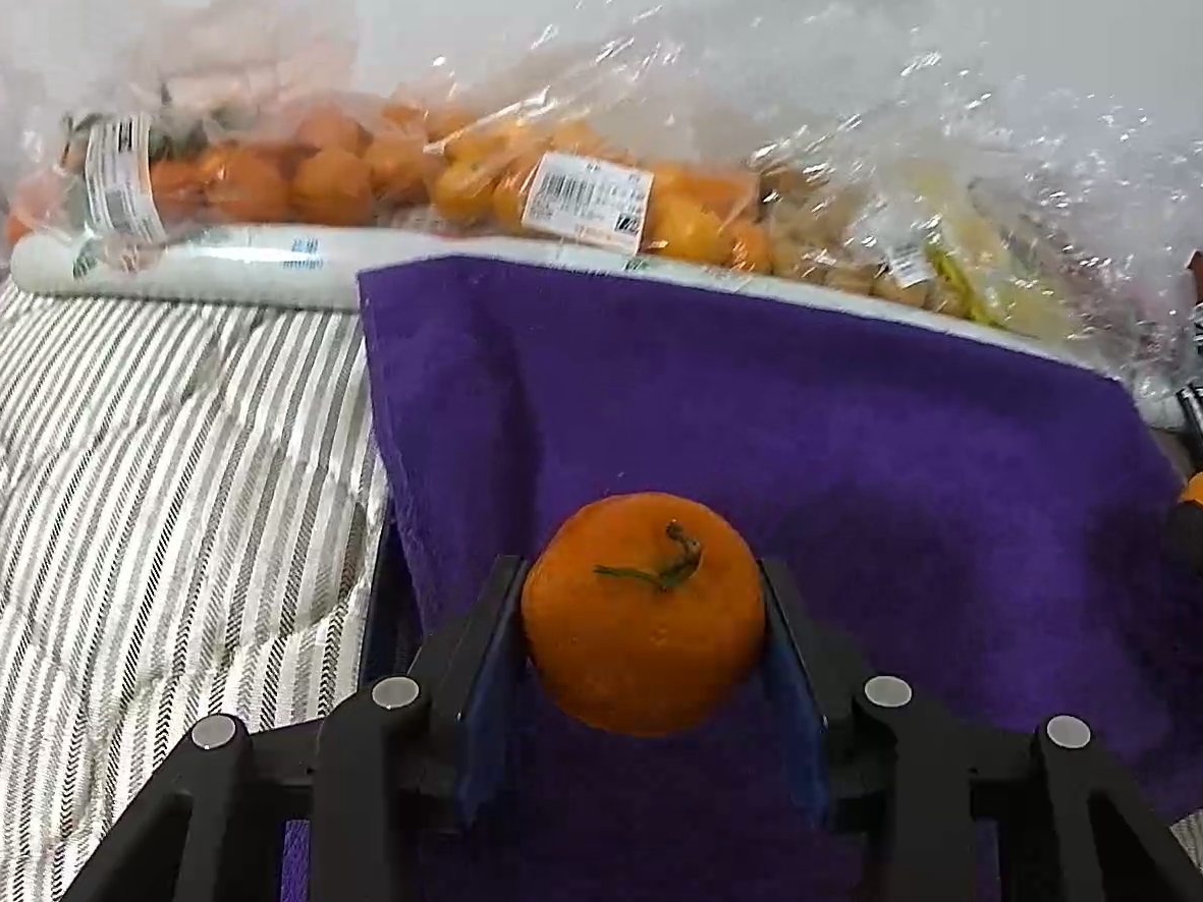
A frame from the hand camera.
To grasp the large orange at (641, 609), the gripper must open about 3.9 centimetres.
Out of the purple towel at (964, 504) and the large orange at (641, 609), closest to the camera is the large orange.
